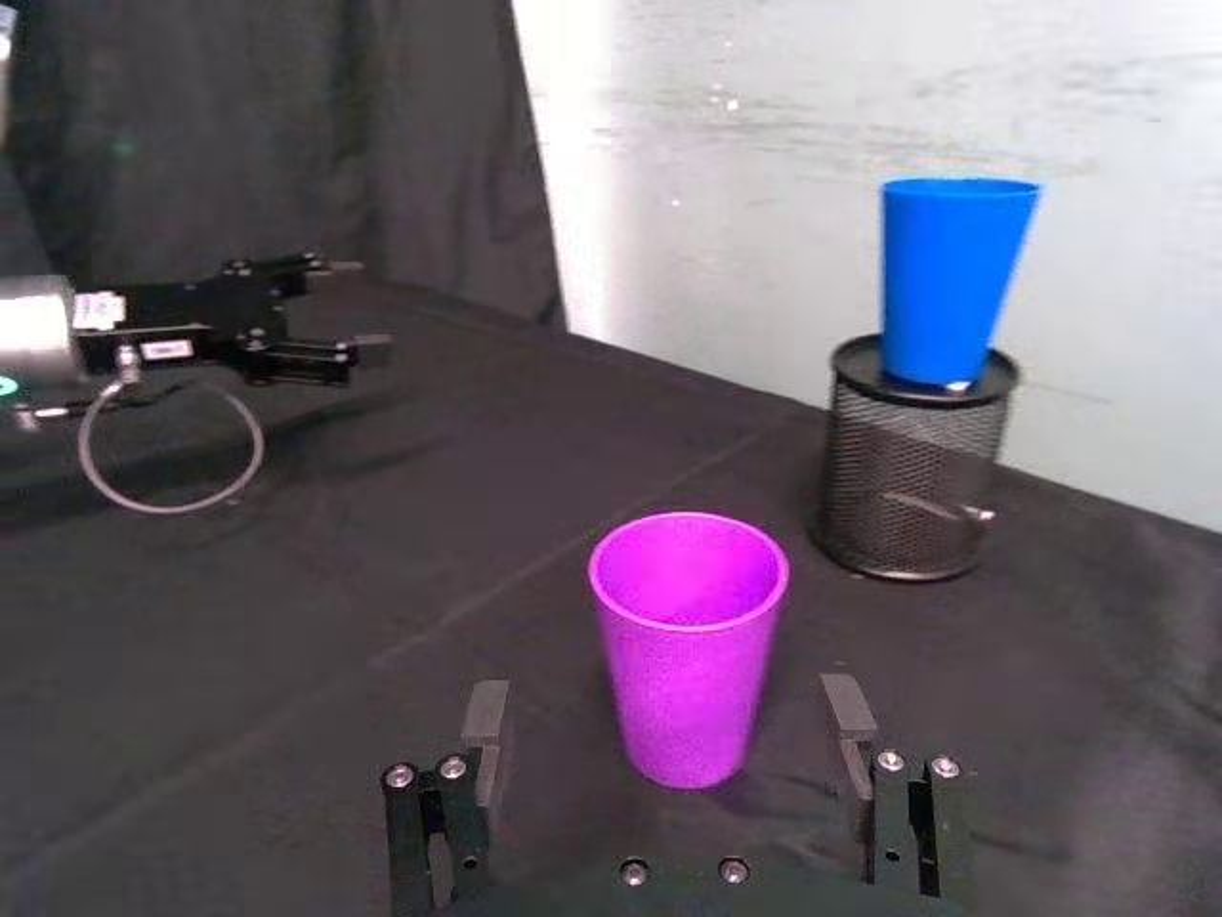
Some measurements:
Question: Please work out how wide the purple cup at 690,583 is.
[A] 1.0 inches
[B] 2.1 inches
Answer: [B]

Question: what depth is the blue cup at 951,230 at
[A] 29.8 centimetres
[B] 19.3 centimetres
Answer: [A]

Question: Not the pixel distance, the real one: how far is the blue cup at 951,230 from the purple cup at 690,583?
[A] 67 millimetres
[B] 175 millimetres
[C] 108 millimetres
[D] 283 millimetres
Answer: [B]

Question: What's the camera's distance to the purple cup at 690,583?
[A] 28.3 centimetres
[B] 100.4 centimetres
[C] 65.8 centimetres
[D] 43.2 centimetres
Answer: [A]

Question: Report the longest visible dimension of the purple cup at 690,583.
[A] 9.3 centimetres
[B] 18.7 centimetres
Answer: [A]

